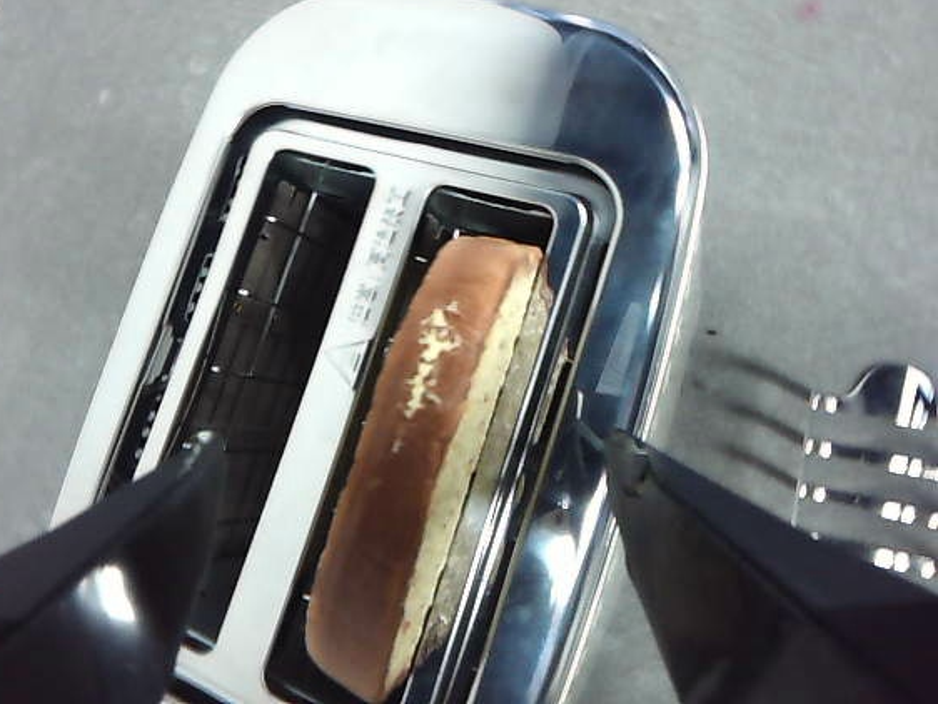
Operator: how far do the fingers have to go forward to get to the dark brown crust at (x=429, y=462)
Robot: 1.0 cm
